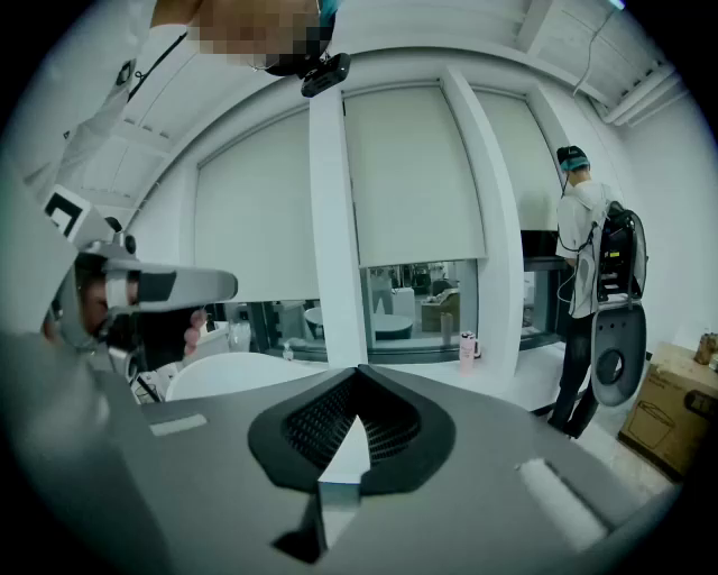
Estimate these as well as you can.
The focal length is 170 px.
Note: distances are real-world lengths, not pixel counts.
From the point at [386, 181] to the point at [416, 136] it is 42.1 centimetres.
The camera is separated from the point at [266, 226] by 117.5 centimetres.
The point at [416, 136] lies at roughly 90.4 centimetres from the camera.
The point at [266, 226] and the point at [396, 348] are 141.7 centimetres apart.
